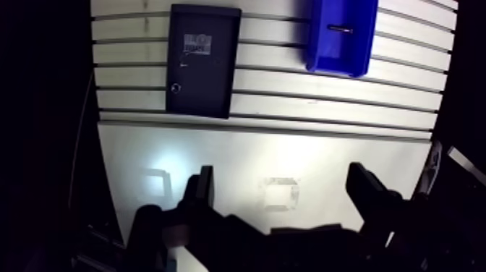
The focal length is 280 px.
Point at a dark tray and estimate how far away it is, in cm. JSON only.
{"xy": [205, 25], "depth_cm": 48.0}
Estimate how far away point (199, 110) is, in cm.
55.0
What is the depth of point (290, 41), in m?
0.494
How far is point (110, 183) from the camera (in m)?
0.629
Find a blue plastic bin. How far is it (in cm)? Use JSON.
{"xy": [340, 48], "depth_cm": 49.2}
